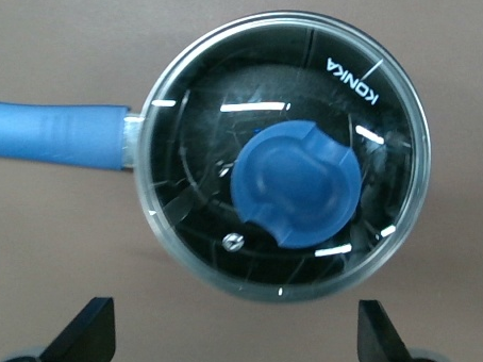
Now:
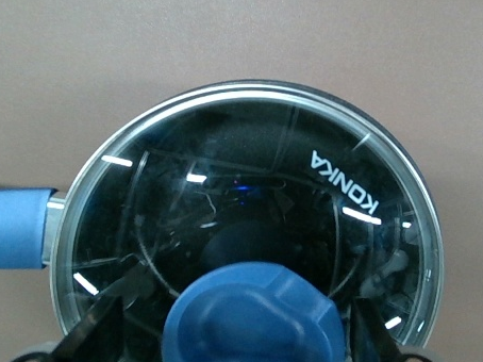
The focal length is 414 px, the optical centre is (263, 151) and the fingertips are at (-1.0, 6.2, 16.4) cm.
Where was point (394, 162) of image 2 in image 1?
[392, 73]
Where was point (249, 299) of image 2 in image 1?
[291, 151]
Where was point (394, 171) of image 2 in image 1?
[392, 81]
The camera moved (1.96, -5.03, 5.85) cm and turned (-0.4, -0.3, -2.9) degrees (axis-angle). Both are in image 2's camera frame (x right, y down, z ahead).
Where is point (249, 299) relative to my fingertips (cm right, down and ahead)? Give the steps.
Same point in image 1: (291, 151)
Lens distortion: small
With the camera's turn undone = (291, 151) rotated by (0.4, 0.3, 2.9) degrees = (293, 150)
Shift in y = 150 - 299 = -149 px
Pixels from centre = 150 - 151 = -1 px
Depth = (focal length · move down - pixels from centre · move ahead) / shift = (414 · (-5.03) - (-1) · 5.85) / (-149) = (-2082.42 - (-5.85)) / (-149) = -2076.57 / (-149) = 13.9 cm
Right of the camera = (x - centre x) · depth / focal length = (249 - 263) · 13.9 / 414 = -0.5 cm
Down from the camera = (y - centre y) · depth / focal length = (299 - 151) · 13.9 / 414 = 5.0 cm
Offset = (right, down, depth) - fingertips = (-0.5, 5.0, 13.9) - (-1.0, 6.2, 16.4) = (0.5, -1.2, -2.5) cm
Between the fingers? maybe
